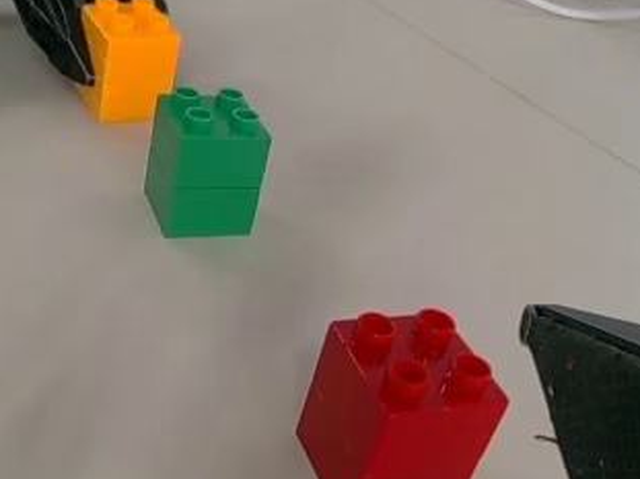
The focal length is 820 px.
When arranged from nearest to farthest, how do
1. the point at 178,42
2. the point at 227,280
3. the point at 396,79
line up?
the point at 227,280, the point at 178,42, the point at 396,79

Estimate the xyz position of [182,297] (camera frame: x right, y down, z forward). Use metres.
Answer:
(-0.042, 0.017, 0.242)

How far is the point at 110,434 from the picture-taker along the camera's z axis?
0.623 feet

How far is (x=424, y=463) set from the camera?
18.1 centimetres

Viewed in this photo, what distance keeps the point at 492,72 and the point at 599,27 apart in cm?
18.7

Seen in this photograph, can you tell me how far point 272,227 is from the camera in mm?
287

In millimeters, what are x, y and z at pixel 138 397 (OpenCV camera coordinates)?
(-46, 40, 202)

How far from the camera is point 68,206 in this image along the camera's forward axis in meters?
0.267

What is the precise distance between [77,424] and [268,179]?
0.480 ft

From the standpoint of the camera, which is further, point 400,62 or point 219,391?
point 400,62

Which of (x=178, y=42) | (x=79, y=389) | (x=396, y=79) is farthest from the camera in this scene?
(x=396, y=79)

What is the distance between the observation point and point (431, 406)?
0.569ft

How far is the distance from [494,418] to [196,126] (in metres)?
0.130

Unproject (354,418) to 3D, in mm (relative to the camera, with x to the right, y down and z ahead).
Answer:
(7, 39, 180)

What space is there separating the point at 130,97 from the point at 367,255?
11.8 cm

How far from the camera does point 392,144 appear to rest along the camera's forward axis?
0.365 meters

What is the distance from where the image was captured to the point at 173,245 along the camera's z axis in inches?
10.37

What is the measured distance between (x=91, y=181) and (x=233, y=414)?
0.385 ft

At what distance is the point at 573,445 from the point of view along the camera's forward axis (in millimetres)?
96

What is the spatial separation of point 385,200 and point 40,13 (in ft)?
0.541

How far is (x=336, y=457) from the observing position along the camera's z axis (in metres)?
0.187

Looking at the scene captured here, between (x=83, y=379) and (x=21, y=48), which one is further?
(x=21, y=48)

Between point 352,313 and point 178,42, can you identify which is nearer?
point 352,313
